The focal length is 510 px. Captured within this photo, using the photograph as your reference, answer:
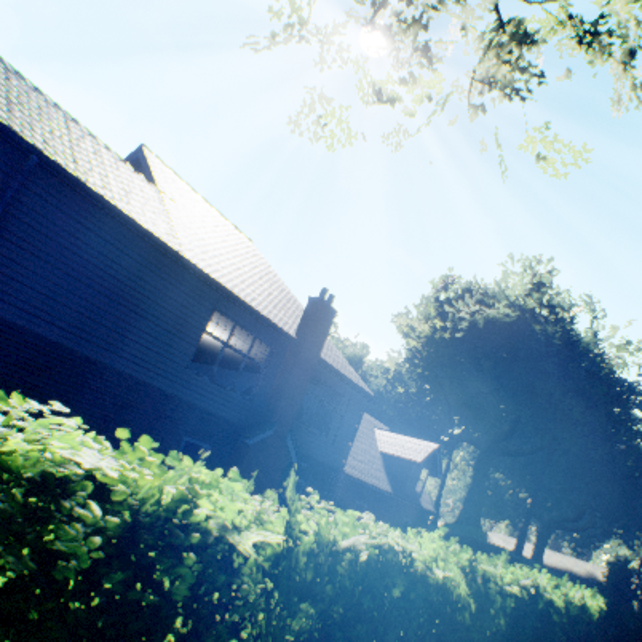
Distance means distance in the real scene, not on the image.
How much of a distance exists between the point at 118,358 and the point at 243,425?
15.7 ft

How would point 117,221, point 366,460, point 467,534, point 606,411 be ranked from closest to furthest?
point 117,221 → point 366,460 → point 467,534 → point 606,411

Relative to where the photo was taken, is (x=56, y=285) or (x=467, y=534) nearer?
(x=56, y=285)

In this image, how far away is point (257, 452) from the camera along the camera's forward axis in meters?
16.6

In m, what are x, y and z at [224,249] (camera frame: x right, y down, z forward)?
(-3.18, -2.28, 18.51)

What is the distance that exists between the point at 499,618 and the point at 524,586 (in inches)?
35.3

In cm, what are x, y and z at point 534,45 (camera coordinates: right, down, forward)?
(342, -430, 837)

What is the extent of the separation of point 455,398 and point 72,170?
4832 cm

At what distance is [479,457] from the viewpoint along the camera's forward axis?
180 ft

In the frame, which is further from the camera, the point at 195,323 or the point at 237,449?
the point at 237,449

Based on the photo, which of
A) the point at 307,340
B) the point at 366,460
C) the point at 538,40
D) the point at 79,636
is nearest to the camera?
the point at 79,636

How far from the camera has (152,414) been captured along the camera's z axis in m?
14.4

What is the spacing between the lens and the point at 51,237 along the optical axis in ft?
40.7

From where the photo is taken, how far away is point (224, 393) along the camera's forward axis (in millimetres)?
16198

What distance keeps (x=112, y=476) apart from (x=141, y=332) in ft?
38.2

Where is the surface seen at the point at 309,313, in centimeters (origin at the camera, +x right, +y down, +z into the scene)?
(-33, -14, 1842)

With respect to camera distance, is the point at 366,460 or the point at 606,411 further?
the point at 606,411

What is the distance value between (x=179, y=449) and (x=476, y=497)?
46.6 meters

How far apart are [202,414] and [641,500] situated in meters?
63.8

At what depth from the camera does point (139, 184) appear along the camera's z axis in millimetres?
15960

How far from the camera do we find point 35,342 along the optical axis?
12205 mm

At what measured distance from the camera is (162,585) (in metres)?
3.45

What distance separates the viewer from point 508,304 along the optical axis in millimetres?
47794
